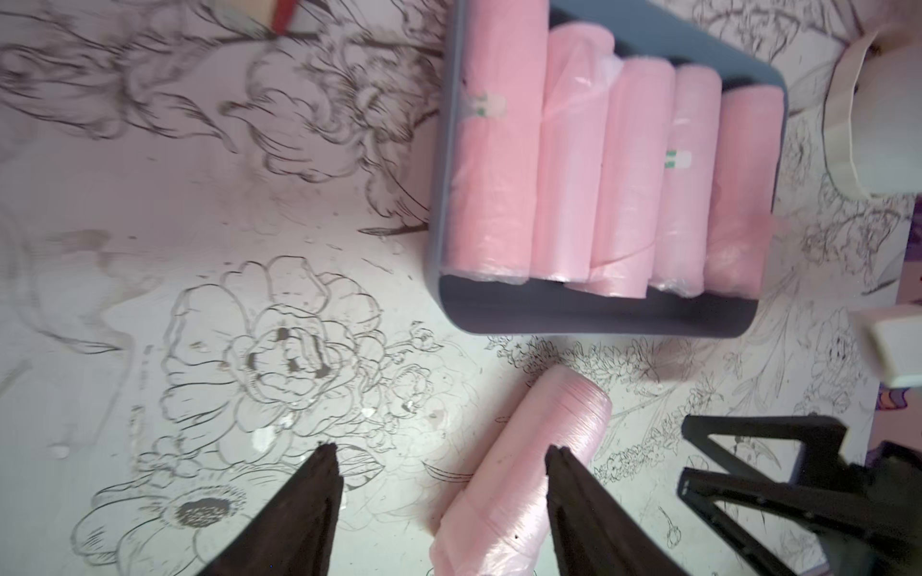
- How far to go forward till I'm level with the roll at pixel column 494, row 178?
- 0.097 metres
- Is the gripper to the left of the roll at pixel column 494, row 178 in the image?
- yep
